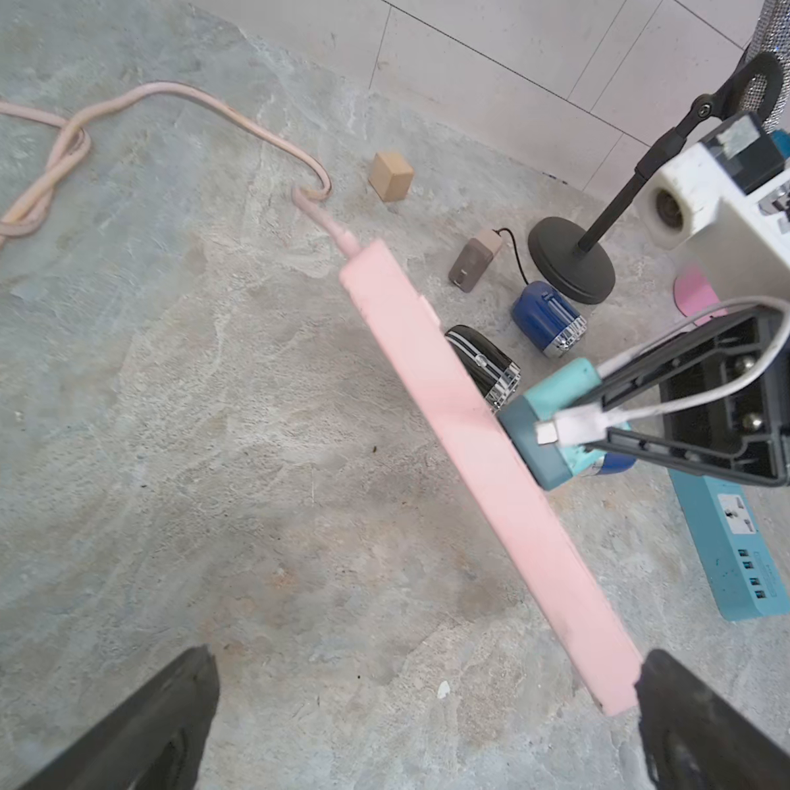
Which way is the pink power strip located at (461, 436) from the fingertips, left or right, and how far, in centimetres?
The side offset from the fingertips to the pink power strip located at (461, 436) works out to 1.6 centimetres to the right.
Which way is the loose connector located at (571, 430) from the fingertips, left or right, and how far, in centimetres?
The side offset from the fingertips to the loose connector located at (571, 430) works out to 6.0 centimetres to the right.
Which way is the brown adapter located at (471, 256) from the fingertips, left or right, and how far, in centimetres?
The side offset from the fingertips to the brown adapter located at (471, 256) works out to 4.1 centimetres to the right.
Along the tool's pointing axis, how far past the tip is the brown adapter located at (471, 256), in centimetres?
The approach depth from the fingertips to the brown adapter located at (471, 256) is about 34.7 centimetres.
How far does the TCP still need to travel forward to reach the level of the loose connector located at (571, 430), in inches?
The remaining forward travel before the fingers are even with the loose connector located at (571, 430) is 3.9 inches.
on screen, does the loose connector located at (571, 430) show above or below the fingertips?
The loose connector located at (571, 430) appears above the fingertips in the picture.
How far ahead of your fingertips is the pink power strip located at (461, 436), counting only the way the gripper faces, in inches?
In the gripper's forward direction, the gap from the tips to the pink power strip located at (461, 436) measures 4.3 inches.
